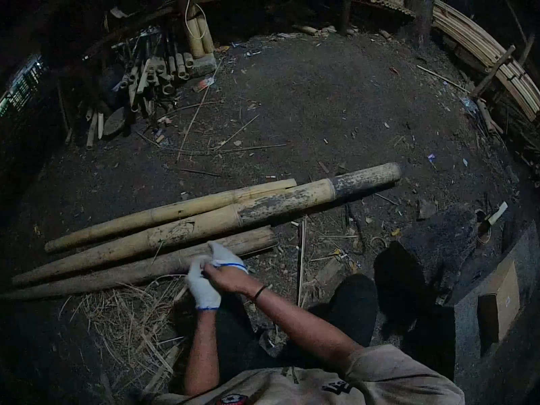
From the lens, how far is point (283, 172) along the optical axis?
925 mm

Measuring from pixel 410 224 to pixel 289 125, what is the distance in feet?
2.533

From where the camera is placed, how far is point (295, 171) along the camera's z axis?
0.920 m

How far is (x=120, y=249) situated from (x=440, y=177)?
1638 millimetres

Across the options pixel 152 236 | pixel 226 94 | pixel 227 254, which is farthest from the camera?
pixel 226 94

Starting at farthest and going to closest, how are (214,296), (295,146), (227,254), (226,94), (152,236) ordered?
(226,94) > (295,146) > (152,236) > (227,254) > (214,296)

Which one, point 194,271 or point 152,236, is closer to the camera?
point 194,271

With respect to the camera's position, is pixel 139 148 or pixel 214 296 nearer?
pixel 214 296

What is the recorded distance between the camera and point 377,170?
810 millimetres

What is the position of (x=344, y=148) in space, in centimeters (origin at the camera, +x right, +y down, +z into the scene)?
(36.7, -26.8, 95.5)

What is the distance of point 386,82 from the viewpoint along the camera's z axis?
1.052 meters

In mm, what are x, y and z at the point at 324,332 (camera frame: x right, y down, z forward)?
(110, 258, 347)

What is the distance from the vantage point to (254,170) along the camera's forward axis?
36.53 inches

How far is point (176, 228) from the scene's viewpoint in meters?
0.726

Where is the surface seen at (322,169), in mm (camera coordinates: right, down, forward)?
(239, -150, 920)

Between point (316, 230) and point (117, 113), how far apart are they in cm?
147.6

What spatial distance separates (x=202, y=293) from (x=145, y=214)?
1.749 feet

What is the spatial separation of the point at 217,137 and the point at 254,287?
0.813m

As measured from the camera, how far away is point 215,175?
93.2 centimetres

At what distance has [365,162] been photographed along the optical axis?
0.927 m

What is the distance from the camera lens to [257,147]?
38.36 inches

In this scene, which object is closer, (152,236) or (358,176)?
(152,236)

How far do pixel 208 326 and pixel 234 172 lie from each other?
26.43 inches
